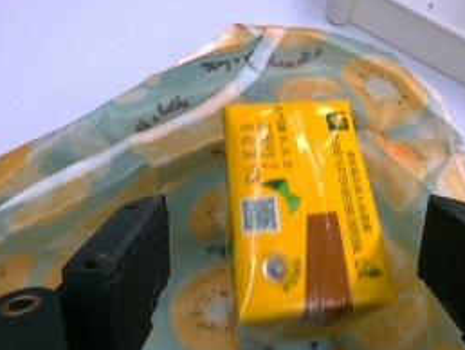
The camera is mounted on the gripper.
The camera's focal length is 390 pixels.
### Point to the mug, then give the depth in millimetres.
The camera can't see the mug from here.

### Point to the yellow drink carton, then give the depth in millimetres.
298,215, 103 millimetres

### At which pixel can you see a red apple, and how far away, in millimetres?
The camera can't see the red apple from here.

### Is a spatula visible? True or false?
false

